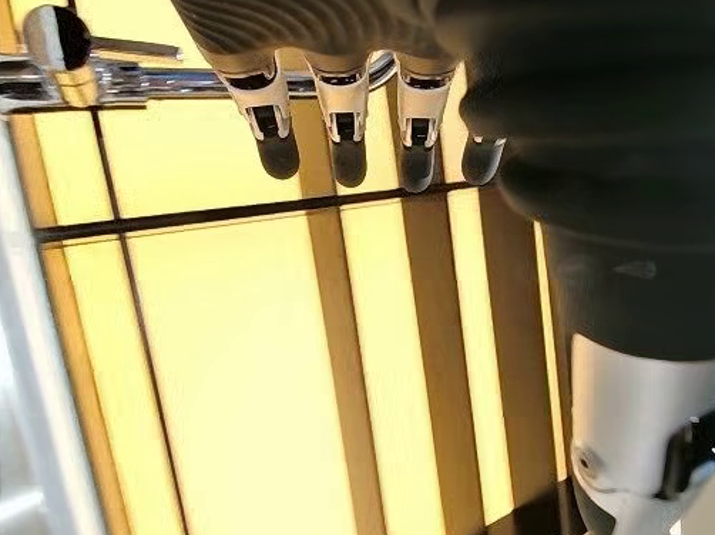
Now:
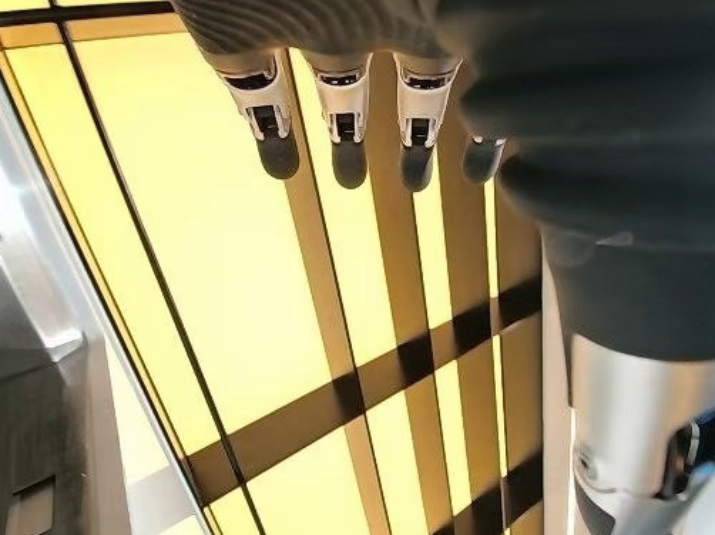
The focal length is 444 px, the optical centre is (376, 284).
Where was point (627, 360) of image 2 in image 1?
on the gripper
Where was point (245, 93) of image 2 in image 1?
on the gripper
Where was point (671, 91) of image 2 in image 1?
on the gripper
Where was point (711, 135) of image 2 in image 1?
on the gripper
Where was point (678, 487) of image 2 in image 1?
on the gripper
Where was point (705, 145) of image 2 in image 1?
on the gripper
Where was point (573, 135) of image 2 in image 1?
on the gripper
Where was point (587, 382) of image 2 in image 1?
on the gripper
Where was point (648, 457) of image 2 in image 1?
on the gripper
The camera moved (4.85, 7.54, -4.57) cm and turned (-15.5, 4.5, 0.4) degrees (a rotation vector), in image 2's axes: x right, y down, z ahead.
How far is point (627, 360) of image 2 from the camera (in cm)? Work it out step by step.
Same point in image 1: it moves with the camera, so can't triangulate
Depth ≈ 6.7 cm
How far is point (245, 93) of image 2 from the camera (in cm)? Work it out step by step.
Same point in image 1: it moves with the camera, so can't triangulate
Depth ≈ 11.2 cm
